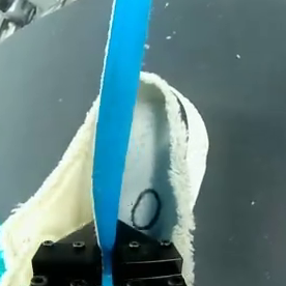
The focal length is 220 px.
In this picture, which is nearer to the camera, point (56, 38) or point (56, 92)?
point (56, 92)

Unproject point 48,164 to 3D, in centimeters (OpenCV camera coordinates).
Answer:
(-10.8, 2.5, 23.4)

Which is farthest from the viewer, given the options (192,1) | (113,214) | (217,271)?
(192,1)

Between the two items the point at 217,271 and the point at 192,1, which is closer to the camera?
the point at 217,271

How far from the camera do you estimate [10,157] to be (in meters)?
0.283

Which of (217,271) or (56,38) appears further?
(56,38)

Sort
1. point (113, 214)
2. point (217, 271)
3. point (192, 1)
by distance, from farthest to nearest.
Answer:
point (192, 1), point (217, 271), point (113, 214)

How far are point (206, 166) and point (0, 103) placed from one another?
0.361 meters

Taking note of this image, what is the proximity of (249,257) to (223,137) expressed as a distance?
0.087m

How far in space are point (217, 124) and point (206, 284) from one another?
118 millimetres

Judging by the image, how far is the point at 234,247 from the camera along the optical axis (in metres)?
0.131

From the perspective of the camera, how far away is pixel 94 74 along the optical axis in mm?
217

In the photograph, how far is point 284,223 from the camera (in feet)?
0.385

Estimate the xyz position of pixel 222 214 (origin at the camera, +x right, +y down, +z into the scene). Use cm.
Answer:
(5.6, 4.8, 14.0)

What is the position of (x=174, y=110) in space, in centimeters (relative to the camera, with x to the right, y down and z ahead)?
(1.7, -1.7, 11.4)

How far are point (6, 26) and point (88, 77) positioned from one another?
118.55 inches

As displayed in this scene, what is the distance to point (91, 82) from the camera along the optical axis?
0.713 feet

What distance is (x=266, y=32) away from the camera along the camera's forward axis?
0.137 metres

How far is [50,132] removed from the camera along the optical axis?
9.42 inches

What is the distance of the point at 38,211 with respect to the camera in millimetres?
105

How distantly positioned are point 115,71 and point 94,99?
0.158 m

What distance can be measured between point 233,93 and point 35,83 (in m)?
0.256

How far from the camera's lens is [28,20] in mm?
1674
